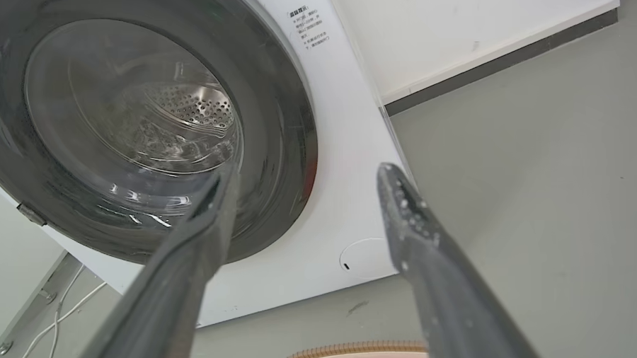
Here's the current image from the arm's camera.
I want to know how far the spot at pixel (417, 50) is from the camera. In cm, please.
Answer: Approx. 101.0cm
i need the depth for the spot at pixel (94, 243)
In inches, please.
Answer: Approx. 22.2in
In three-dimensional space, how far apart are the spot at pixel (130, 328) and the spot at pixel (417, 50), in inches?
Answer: Approx. 42.4in
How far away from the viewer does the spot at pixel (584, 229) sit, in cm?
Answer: Approx. 59.7cm
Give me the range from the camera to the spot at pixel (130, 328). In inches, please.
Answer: Approx. 2.6in
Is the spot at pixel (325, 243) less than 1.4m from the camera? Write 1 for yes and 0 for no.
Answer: 1
